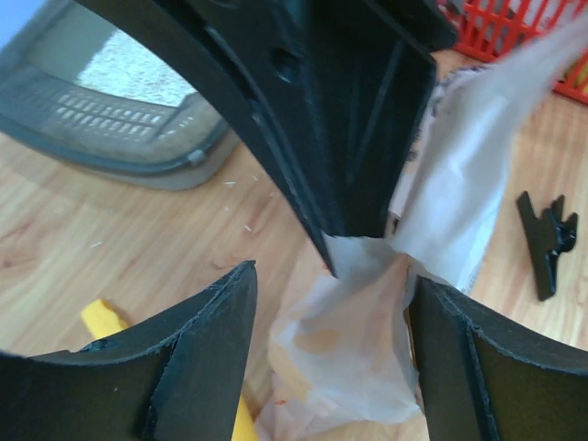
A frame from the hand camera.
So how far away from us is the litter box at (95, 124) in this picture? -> 14.6 in.
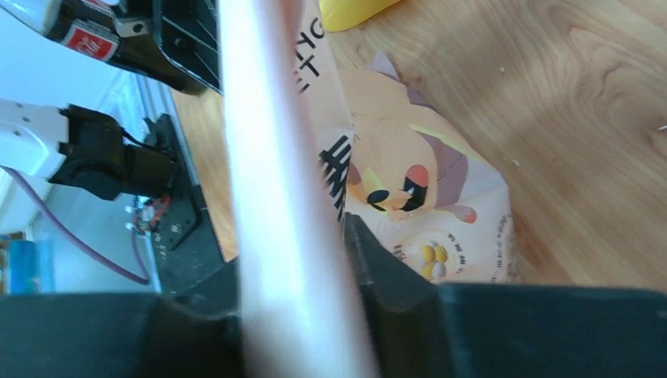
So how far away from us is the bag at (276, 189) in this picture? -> 3.0 in.
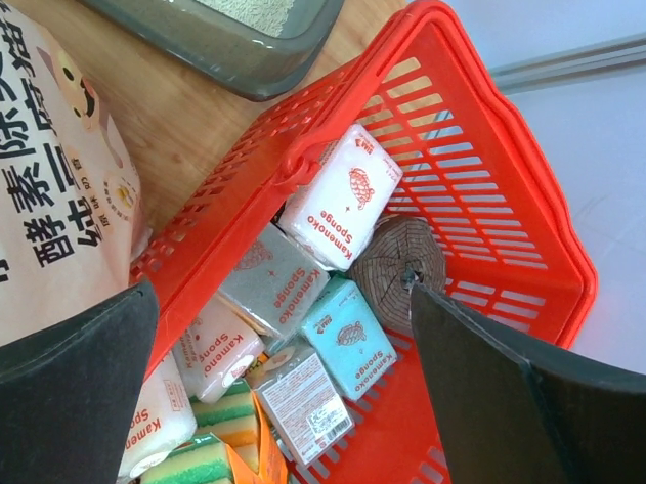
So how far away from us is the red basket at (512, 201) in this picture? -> 14.9 in.
